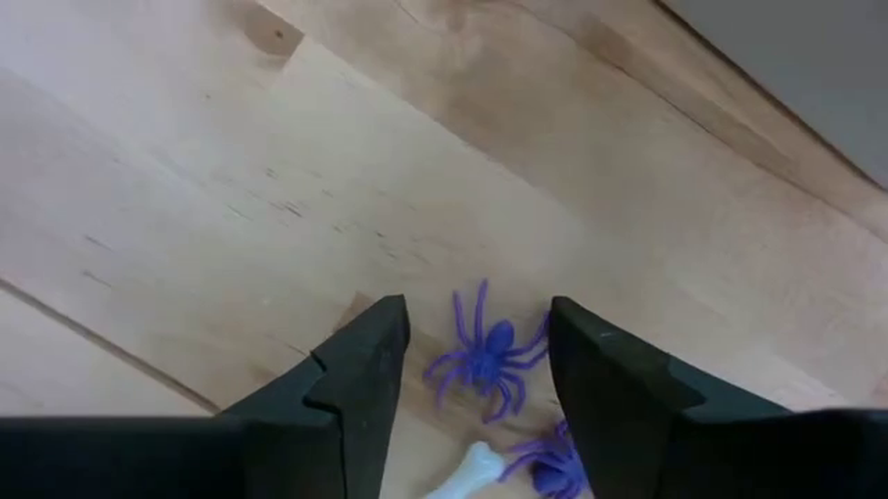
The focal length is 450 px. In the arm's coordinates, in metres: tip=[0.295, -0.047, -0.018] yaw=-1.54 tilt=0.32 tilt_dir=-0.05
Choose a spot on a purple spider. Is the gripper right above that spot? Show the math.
Purple spider: pixel (484, 355)
Going straight down, the gripper lands at: (483, 322)
Offset right in the image: about 0.000 m
Offset up in the image: about -0.008 m
Image right, in the arm's axes = (cos(yaw), sin(yaw)) = (cos(-1.54), sin(-1.54)) = (0.031, -1.000)
Image up, in the arm's axes = (-sin(yaw), cos(yaw)) = (1.000, 0.031)
Move = offset right * image right + offset up * image up = 0.000 * (0.031, -1.000) + (-0.008) * (1.000, 0.031) = (-0.008, 0.000) m
New position = tip + move = (0.295, -0.047) + (-0.008, 0.000) = (0.287, -0.047) m
Length of the move = sqrt((-0.008)^2 + 0.000^2) = 0.008 m
Lined up (within 0.02 m)? 0.008 < 0.02, so yes
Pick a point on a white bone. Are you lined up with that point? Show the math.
White bone: pixel (465, 476)
Going straight down, the gripper lands at: (483, 322)
Offset right in the image: about -0.005 m
Offset up in the image: about -0.037 m
Image right, in the arm's axes = (cos(yaw), sin(yaw)) = (cos(-1.54), sin(-1.54)) = (0.031, -1.000)
Image up, in the arm's axes = (-sin(yaw), cos(yaw)) = (1.000, 0.031)
Move = offset right * image right + offset up * image up = -0.005 * (0.031, -1.000) + (-0.037) * (1.000, 0.031) = (-0.037, 0.004) m
New position = tip + move = (0.295, -0.047) + (-0.037, 0.004) = (0.258, -0.043) m
Length of the move = sqrt((-0.037)^2 + 0.004^2) = 0.037 m
Lined up (within 0.02 m)? 0.037 >= 0.02, so no
